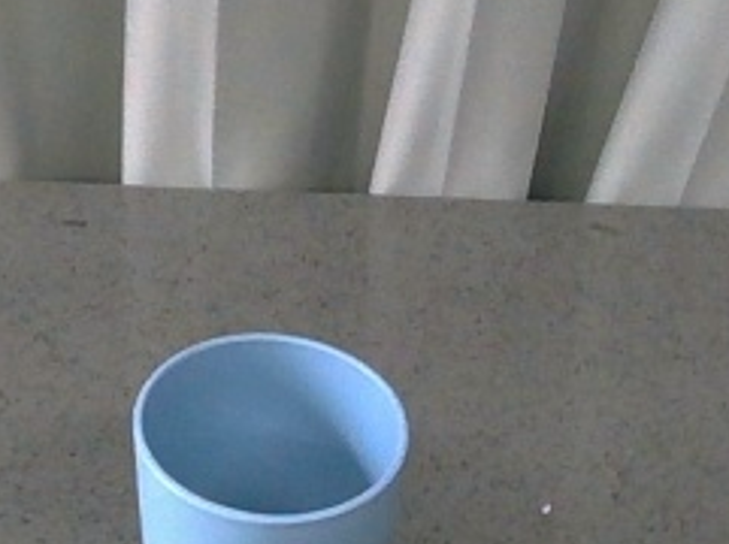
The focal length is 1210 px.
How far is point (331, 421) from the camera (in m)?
0.384
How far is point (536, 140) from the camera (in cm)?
66.0
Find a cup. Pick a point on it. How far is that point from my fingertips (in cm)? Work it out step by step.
Where the fingertips would meet: at (317, 478), depth: about 10.2 cm
Cup: at (267, 439), depth: about 39.5 cm
Forward = object depth - fingertip depth = 39.5 - 10.2 = 29.3 cm
Right of the fingertips: about 0.9 cm
Down from the fingertips: about 4.9 cm
Straight-line distance = sqrt(forward^2 + right^2 + down^2) = sqrt(29.3^2 + 0.9^2 + 4.9^2) = 29.7 cm
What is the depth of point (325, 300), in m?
0.579
